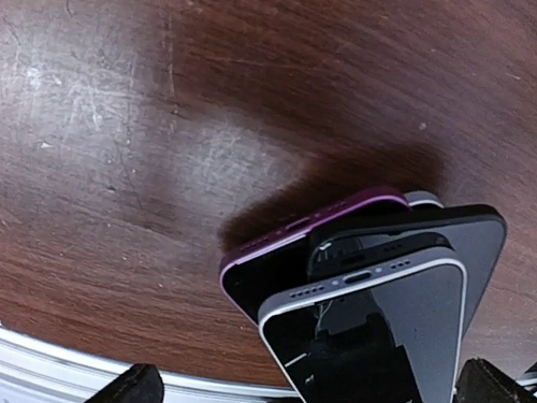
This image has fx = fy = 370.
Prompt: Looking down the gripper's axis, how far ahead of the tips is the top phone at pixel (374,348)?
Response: about 1.1 inches

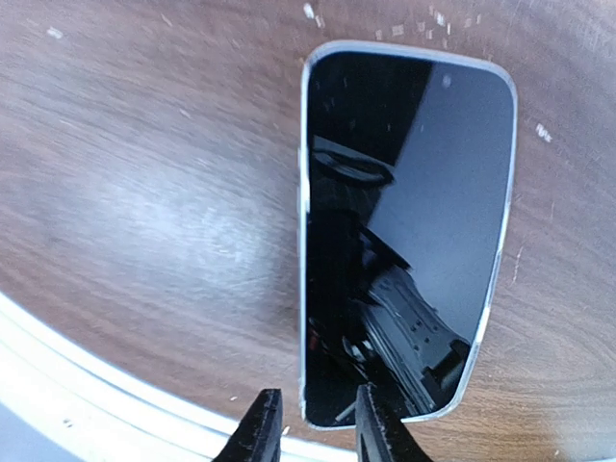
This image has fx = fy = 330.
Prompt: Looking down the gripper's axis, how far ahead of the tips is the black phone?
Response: about 1.6 inches

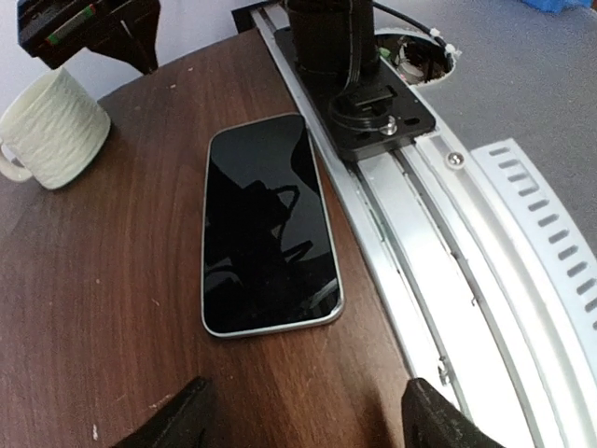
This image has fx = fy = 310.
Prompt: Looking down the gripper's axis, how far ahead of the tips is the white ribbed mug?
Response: about 5.8 inches

